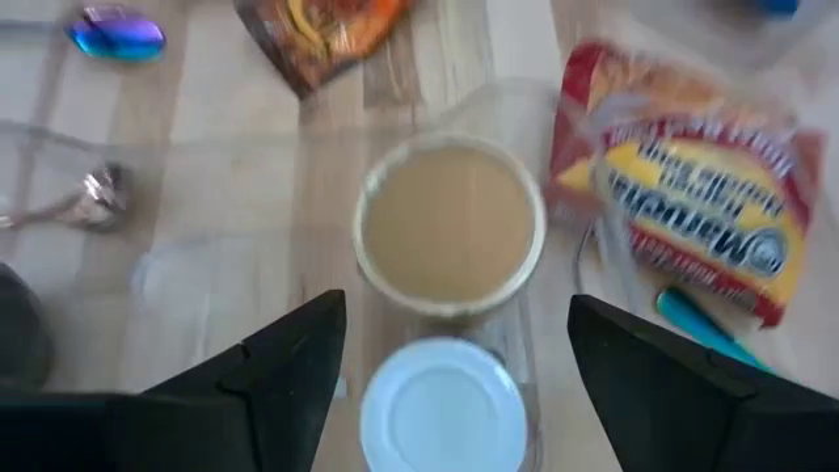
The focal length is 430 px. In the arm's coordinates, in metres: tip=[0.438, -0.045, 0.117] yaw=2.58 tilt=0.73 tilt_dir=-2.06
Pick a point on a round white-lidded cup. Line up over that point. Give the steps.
Round white-lidded cup: pixel (443, 407)
Where the gripper would land: (460, 318)
Offset right in the picture ≈ -0.005 m
Offset up in the picture ≈ -0.023 m
Picture right, in the arm's axes = (cos(yaw), sin(yaw)) = (cos(2.58), sin(2.58)) = (-0.846, 0.533)
Picture up, in the arm's axes = (-sin(yaw), cos(yaw)) = (-0.533, -0.846)
Move = offset right × picture right + offset up × picture up = -0.005 × (-0.846, 0.533) + (-0.023) × (-0.533, -0.846) = (0.016, 0.017) m
New position = tip + move = (0.438, -0.045) + (0.016, 0.017) = (0.454, -0.028) m
Distance to move = √(0.016² + 0.017²) = 0.023 m
Lined up to begin with (within 0.02 m)? 0.023 ≥ 0.02, so no
